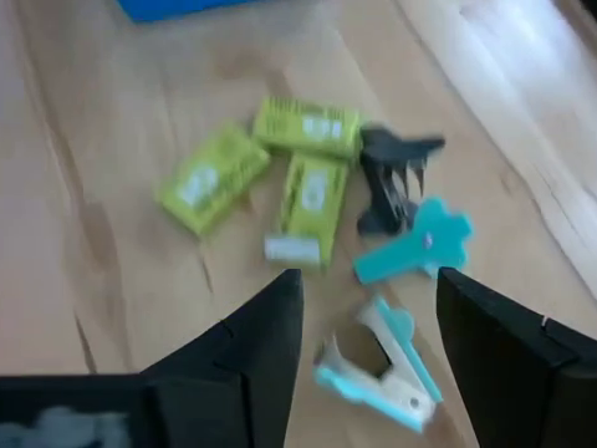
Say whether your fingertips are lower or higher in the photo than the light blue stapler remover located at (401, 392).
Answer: higher
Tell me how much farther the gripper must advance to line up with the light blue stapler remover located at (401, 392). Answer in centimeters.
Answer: 4
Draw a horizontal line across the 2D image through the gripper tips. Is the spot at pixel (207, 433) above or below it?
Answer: below
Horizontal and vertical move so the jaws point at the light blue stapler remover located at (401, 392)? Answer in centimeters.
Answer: right 1 / down 7
